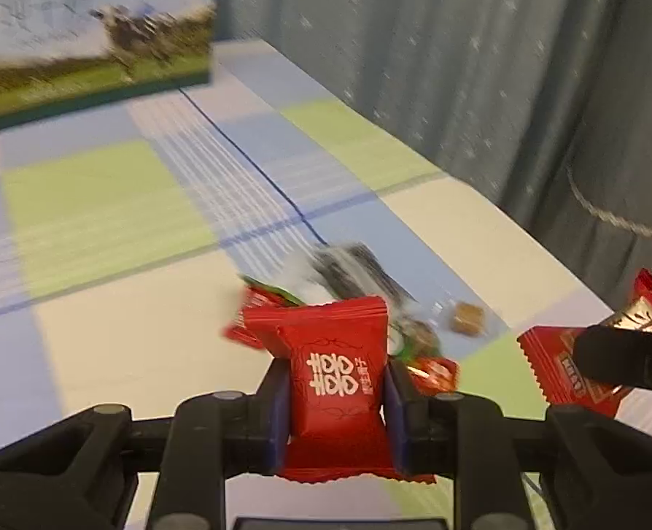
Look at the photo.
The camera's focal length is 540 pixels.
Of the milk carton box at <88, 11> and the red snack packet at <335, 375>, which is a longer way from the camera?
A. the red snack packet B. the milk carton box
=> B
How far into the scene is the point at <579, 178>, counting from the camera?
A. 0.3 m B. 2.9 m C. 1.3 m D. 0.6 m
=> C
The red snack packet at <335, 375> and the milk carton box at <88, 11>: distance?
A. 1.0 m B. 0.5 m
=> B
